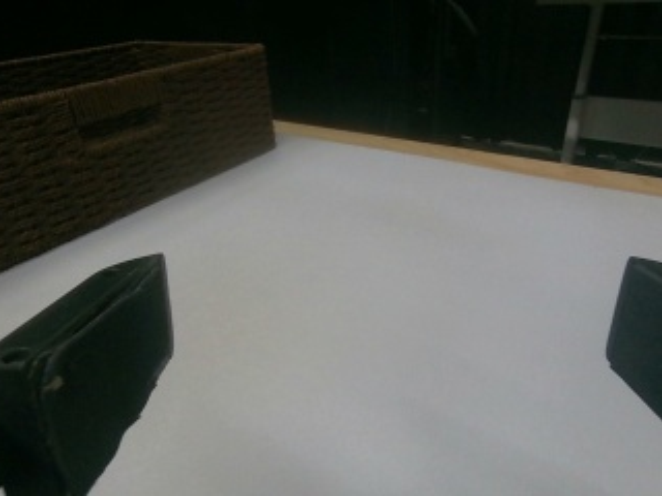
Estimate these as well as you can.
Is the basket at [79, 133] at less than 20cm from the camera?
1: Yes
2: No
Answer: 2
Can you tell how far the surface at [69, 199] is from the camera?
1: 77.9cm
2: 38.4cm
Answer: 2
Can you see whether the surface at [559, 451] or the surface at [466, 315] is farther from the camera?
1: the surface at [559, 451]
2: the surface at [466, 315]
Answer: 2
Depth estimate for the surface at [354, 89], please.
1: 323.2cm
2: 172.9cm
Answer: 2
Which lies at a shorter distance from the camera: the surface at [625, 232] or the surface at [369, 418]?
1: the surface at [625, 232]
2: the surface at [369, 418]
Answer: 2
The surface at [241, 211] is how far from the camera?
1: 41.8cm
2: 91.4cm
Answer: 1
